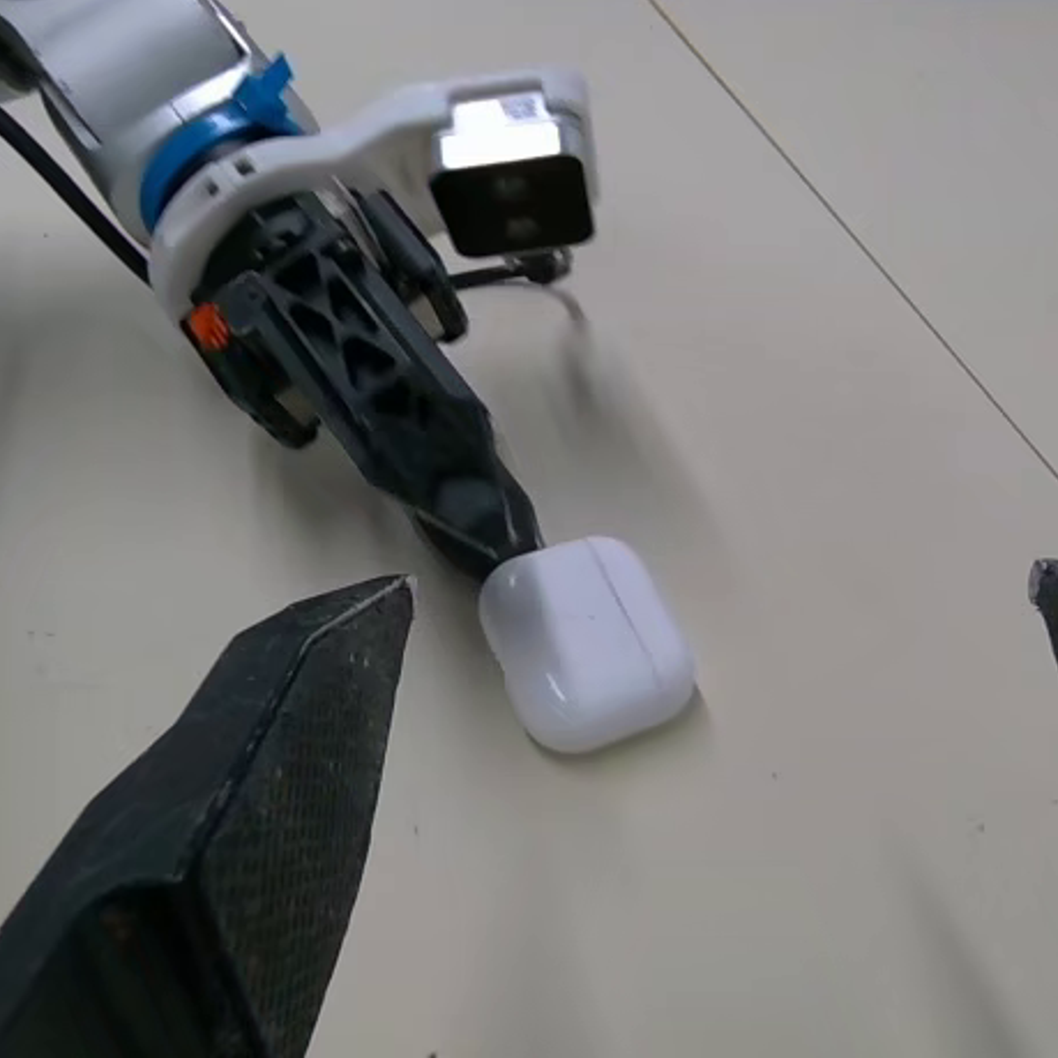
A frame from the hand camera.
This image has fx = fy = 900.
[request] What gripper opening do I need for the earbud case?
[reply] 1.8 inches.
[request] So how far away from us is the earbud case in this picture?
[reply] 9.0 inches.
